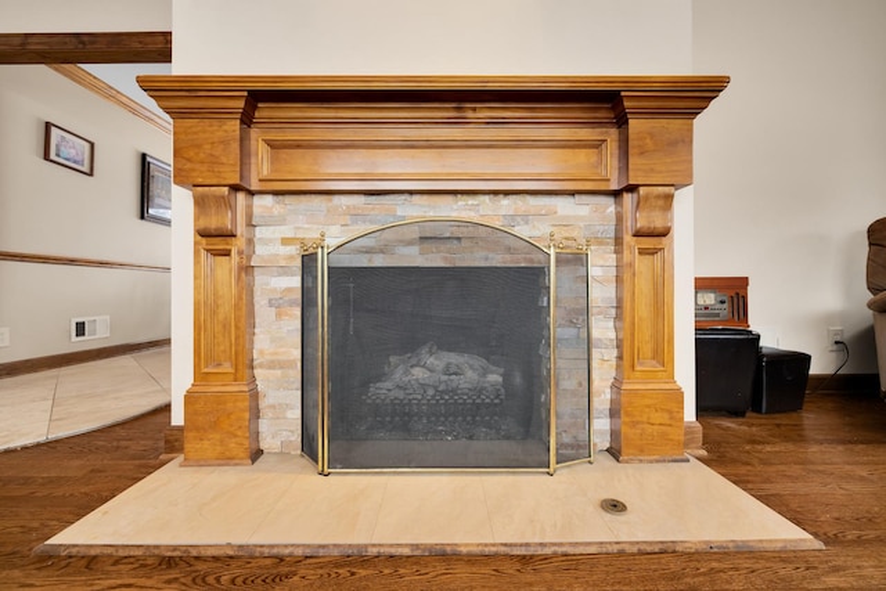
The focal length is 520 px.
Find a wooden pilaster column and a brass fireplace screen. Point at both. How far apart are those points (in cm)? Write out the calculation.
Wooden pilaster column: at (222, 334), depth ≈ 166.2 cm
Brass fireplace screen: at (446, 349), depth ≈ 160.5 cm
Difference across the image ≈ 71.3 cm
Depth difference = 166.2 − 160.5 = 5.7 cm
Total distance = √(difference across the image² + depth difference²) = √(71.3² + 5.7²) = 71.5 cm
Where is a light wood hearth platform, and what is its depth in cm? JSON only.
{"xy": [427, 515], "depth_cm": 132.9}
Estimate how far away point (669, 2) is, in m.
1.737
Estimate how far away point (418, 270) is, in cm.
160.5
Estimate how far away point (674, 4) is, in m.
1.736
